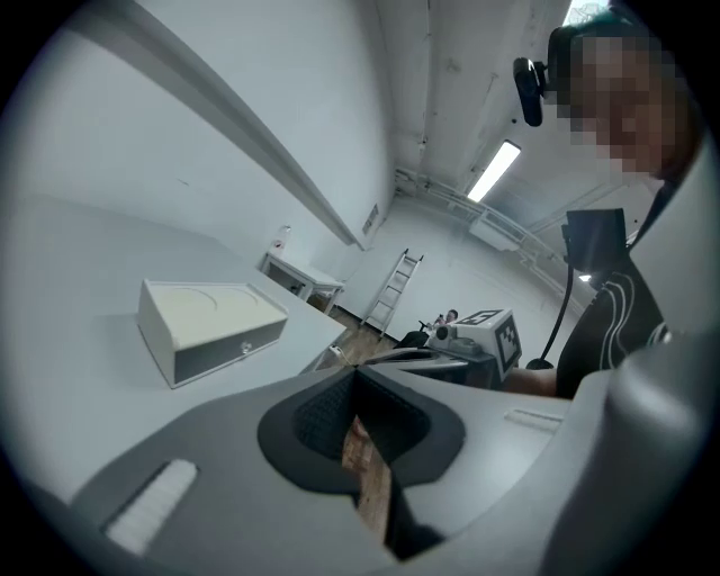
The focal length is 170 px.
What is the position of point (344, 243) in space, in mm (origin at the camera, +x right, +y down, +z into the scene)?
(-230, -724, 2765)

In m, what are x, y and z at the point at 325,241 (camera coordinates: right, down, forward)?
(-0.435, -0.604, 2.176)

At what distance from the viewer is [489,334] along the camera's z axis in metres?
0.14

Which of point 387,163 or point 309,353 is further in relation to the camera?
point 387,163

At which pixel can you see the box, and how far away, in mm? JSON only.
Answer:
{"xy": [208, 324], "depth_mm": 174}

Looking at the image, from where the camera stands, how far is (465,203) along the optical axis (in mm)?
2532

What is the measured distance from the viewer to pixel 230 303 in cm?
24.7

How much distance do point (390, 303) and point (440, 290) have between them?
1007mm

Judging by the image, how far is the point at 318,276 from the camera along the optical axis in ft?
5.08

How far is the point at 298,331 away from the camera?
43.1 centimetres

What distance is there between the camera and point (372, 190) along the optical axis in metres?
2.29

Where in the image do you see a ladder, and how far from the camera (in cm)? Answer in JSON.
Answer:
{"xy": [394, 287], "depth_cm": 331.9}

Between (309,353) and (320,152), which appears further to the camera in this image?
(320,152)

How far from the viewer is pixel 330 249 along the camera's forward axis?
239.8 centimetres

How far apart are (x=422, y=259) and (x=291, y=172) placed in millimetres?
2790

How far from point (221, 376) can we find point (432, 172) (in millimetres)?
3406

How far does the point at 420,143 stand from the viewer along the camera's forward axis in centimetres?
170.5

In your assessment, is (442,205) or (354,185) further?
(442,205)

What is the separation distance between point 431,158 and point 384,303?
105.60 inches
